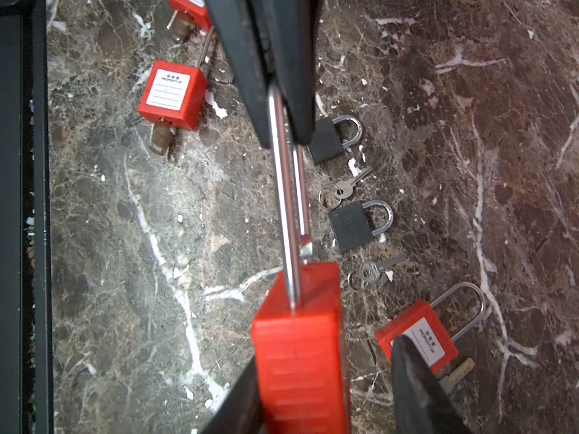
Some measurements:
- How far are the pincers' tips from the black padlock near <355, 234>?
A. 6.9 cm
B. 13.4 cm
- B
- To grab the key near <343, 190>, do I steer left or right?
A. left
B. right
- B
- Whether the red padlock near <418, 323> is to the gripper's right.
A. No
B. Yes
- B
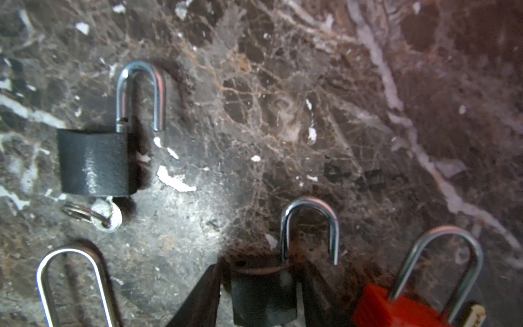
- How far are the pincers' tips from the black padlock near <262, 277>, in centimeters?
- 1.1 cm
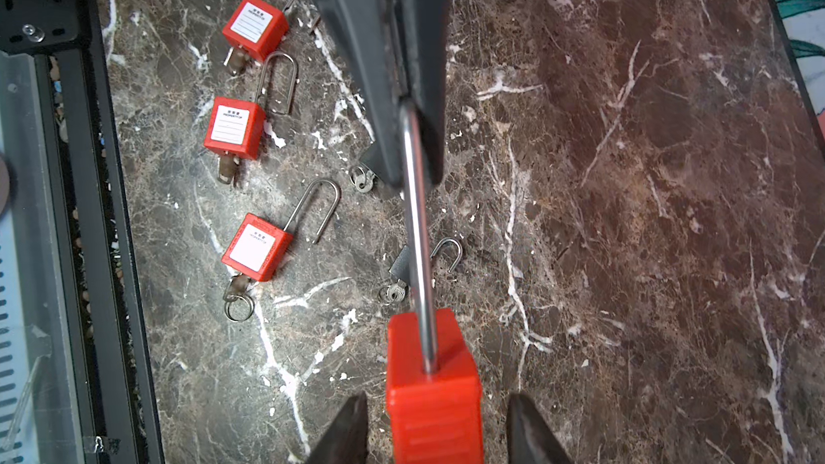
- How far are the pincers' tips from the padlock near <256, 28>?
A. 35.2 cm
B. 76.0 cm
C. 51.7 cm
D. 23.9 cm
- A
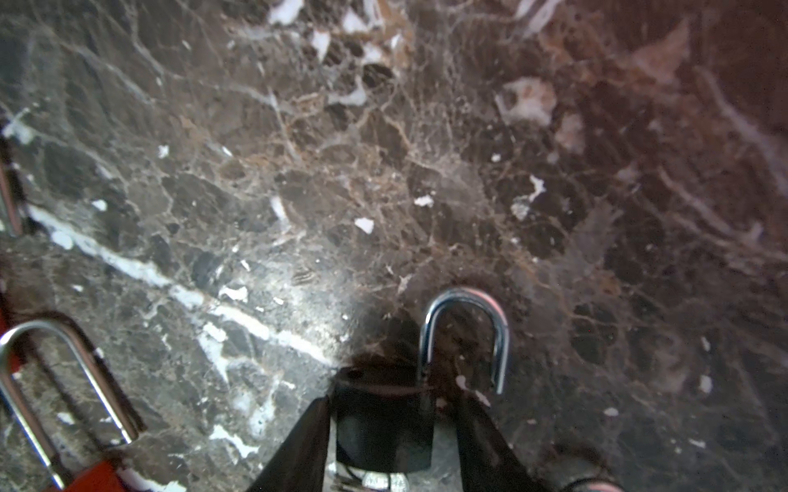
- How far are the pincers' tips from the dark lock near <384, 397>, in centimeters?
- 1.4 cm
